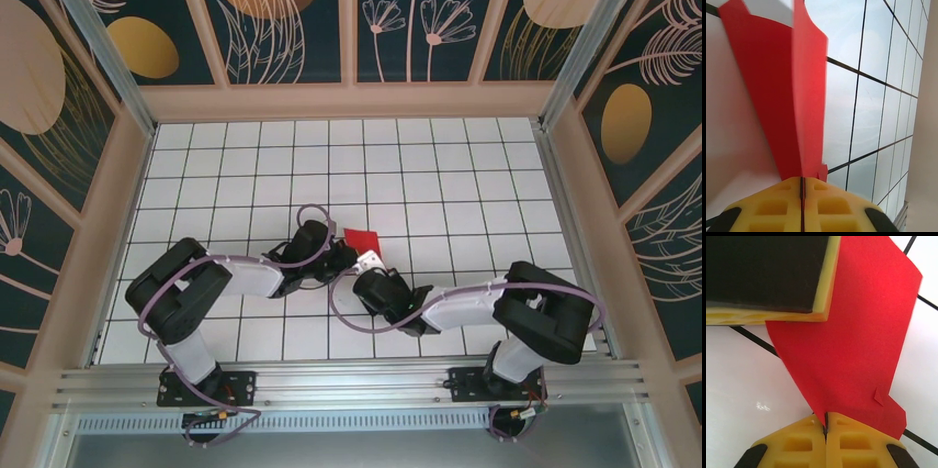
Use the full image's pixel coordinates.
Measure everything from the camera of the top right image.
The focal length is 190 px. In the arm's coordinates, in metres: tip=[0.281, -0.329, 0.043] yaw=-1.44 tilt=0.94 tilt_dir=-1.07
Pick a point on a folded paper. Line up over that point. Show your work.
Folded paper: pixel (786, 91)
Spot straight below the gripper: (758, 169)
Offset right in the image ≈ 0.015 m
Offset up in the image ≈ 0.045 m
Image right, in the arm's axes = (cos(yaw), sin(yaw)) = (cos(-1.44), sin(-1.44)) = (0.130, -0.991)
Image up, in the arm's axes = (-sin(yaw), cos(yaw)) = (0.991, 0.130)
Move = offset right × image right + offset up × image up = 0.015 × (0.130, -0.991) + 0.045 × (0.991, 0.130) = (0.047, -0.009) m
Target = tip + move = (0.281, -0.329) + (0.047, -0.009) = (0.328, -0.338) m
Distance to move = √(0.047² + (-0.009)²) = 0.048 m
Lined up before moving (within 0.02 m)? 0.048 ≥ 0.02, so no
